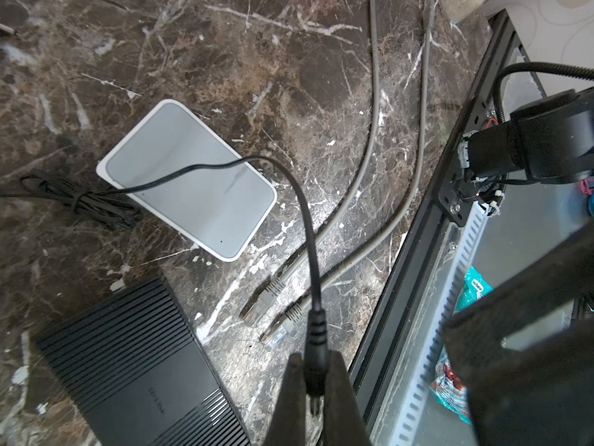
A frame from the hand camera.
**Question:** Tell me the distance from the viewpoint to the white box @ x=192, y=181. Report lengths in mm. A rough figure will do. Tell me briefly.
**Answer:** Its depth is about 184 mm.

**Question:** The grey LAN plugs @ x=261, y=303 is less than 300 mm from camera, true? Yes or no?
**Answer:** Yes

**Question:** At what distance from the camera does the spot at pixel x=82, y=31 appear (mm)? A rough figure will do. Tell me briefly.
**Answer:** It's roughly 181 mm from the lens.

